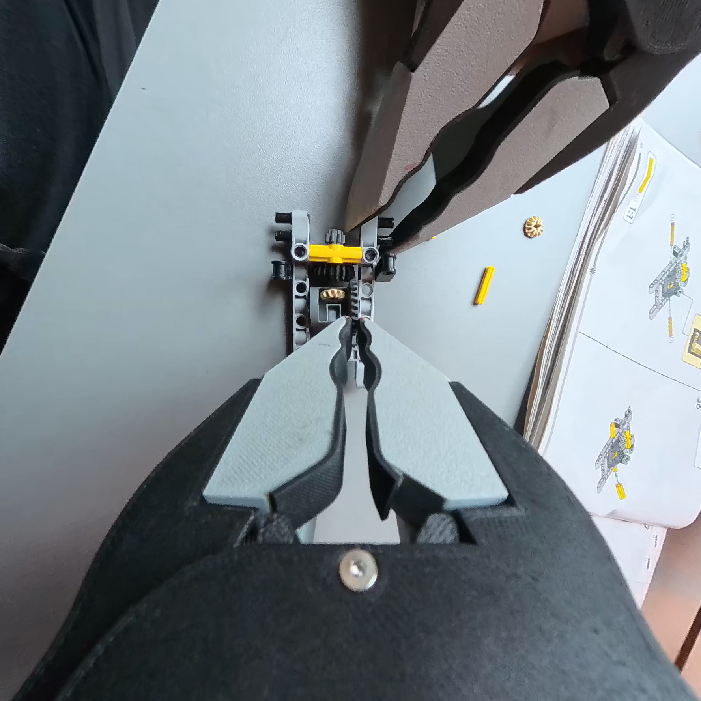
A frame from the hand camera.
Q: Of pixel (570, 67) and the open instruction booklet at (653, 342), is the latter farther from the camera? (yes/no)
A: Yes
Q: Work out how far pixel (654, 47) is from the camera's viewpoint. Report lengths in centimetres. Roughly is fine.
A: 10 centimetres
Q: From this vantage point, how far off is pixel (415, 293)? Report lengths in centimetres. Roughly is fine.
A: 18 centimetres
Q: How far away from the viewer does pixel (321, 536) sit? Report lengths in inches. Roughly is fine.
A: 7 inches
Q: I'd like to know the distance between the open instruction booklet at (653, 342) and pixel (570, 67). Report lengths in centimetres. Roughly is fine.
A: 22 centimetres
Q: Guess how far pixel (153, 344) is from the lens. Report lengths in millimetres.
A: 152 millimetres
